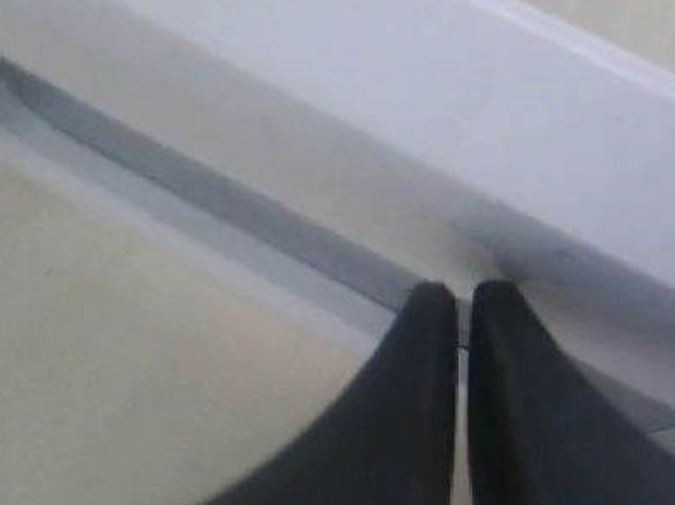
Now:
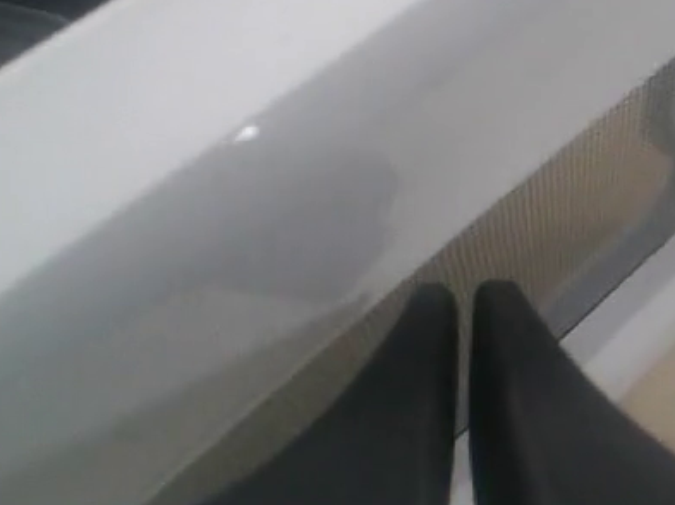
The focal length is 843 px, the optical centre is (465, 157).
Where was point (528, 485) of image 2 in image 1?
on the gripper
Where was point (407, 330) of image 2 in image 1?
on the gripper
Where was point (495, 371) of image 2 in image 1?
on the gripper
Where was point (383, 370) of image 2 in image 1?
on the gripper
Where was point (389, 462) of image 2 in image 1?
on the gripper
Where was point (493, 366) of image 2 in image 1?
on the gripper
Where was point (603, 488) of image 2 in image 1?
on the gripper
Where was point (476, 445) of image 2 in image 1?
on the gripper
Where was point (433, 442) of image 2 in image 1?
on the gripper
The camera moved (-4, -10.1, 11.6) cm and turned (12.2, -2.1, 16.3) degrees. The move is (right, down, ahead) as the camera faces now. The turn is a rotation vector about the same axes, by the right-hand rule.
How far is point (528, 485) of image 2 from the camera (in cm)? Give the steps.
Match in image 1: it moves with the camera, so can't triangulate
Depth by eye ≈ 6.8 cm
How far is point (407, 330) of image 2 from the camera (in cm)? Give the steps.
Match in image 1: it moves with the camera, so can't triangulate
Depth by eye ≈ 10.0 cm
